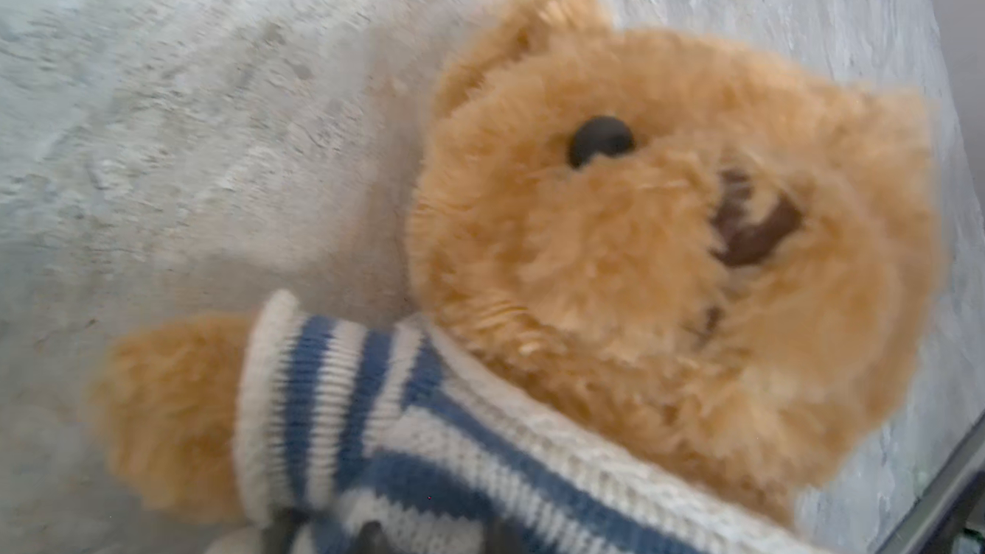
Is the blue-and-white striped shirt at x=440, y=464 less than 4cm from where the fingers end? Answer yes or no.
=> Yes
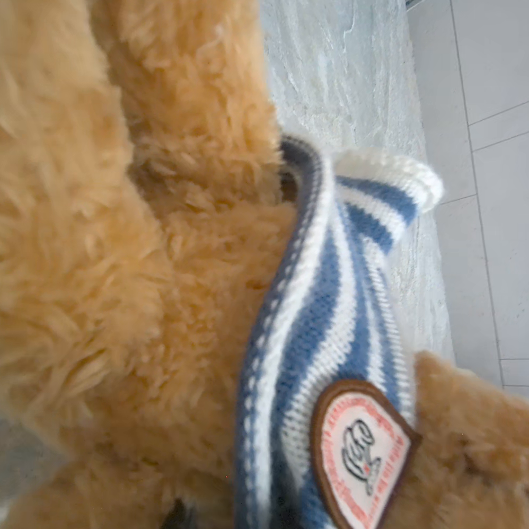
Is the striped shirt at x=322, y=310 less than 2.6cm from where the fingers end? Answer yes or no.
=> No
